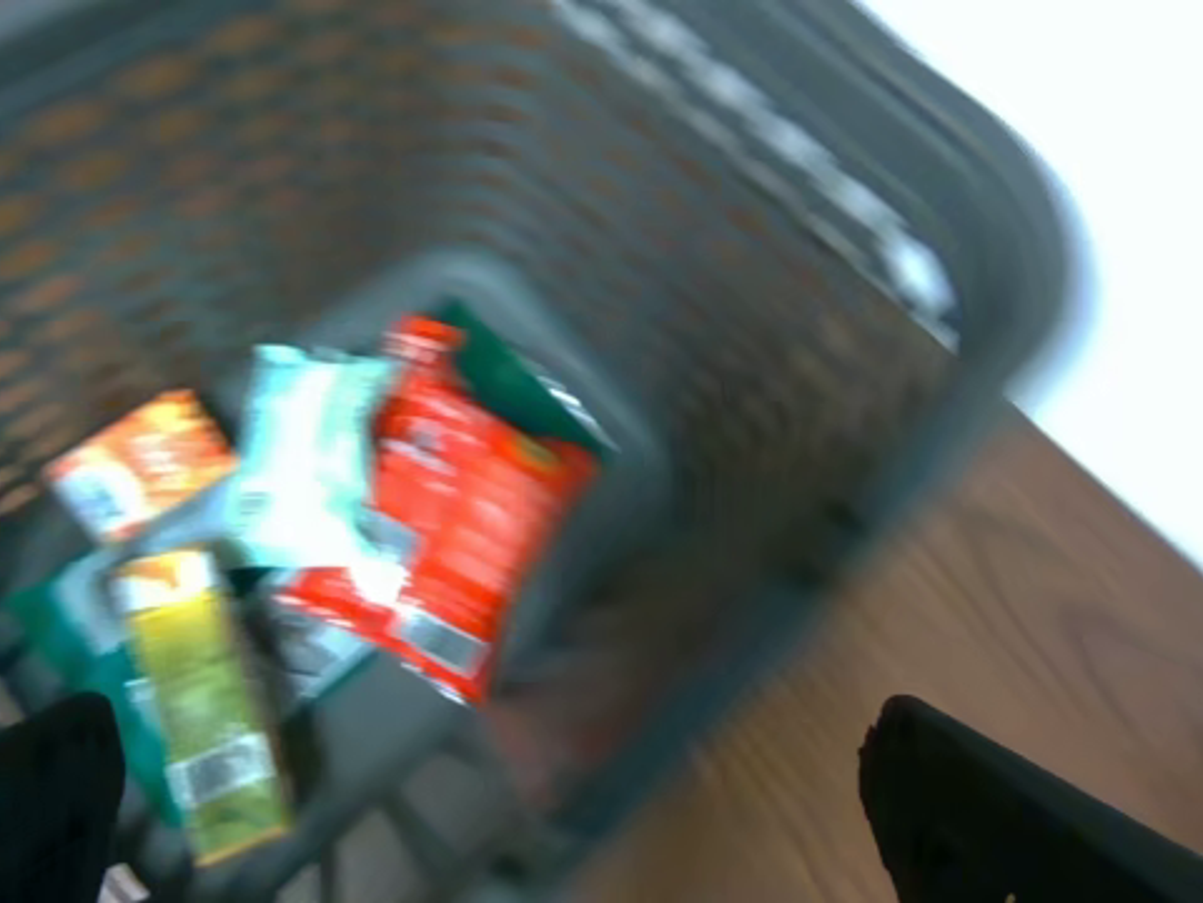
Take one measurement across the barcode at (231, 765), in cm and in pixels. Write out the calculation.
Physical size ≈ 4.3 cm
Opposite edges: (171, 791), (268, 751)
Size in the image = √((268 − 171)² + (791 − 751)²) = 105 px
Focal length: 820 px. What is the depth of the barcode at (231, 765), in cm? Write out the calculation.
Depth = focal length × physical size / size in the image = 820 × 4.3 / 105 = 33.6 cm
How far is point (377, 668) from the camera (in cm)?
41.9
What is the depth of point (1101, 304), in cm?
48.6
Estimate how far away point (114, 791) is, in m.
0.10
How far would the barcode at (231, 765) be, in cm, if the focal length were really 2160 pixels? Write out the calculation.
Depth = focal length × physical size / size in the image = 2160 × 4.3 / 105 = 88.5 cm
